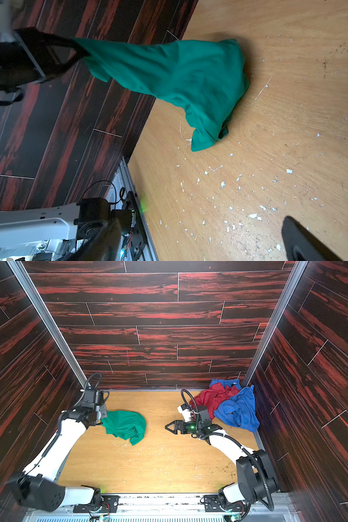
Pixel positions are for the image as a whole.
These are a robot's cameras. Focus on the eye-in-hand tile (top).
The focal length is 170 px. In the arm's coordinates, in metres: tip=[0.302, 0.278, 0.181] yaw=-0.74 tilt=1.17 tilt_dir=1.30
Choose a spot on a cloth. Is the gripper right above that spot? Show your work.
Cloth: at (182, 75)
Spot straight below the gripper: (297, 225)
Error right in the image ≈ -0.109 m
Error up in the image ≈ 0.243 m
Image right, in the arm's axes = (cos(yaw), sin(yaw)) = (cos(-0.74), sin(-0.74)) = (0.738, -0.674)
Image up, in the arm's axes = (-sin(yaw), cos(yaw)) = (0.674, 0.738)
Move = error right × image right + error up × image up = -0.109 × (0.738, -0.674) + 0.243 × (0.674, 0.738) = (0.083, 0.253) m
Target = tip + move = (0.302, 0.278) + (0.083, 0.253) = (0.385, 0.531) m
Distance to move = √(0.083² + 0.253²) = 0.266 m
Lined up (within 0.02 m)? 0.266 ≥ 0.02, so no
